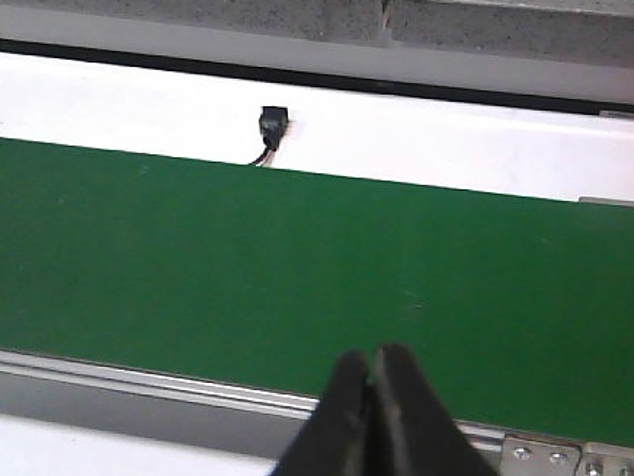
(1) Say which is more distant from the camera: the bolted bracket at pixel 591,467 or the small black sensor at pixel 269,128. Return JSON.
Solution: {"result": "small black sensor"}
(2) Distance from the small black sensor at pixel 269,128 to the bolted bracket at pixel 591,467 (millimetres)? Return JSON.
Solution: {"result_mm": 347}
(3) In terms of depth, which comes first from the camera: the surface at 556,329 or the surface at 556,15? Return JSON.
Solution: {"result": "surface at 556,329"}
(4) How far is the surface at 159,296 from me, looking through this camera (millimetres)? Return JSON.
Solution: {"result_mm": 383}
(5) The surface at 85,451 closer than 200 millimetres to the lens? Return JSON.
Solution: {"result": false}
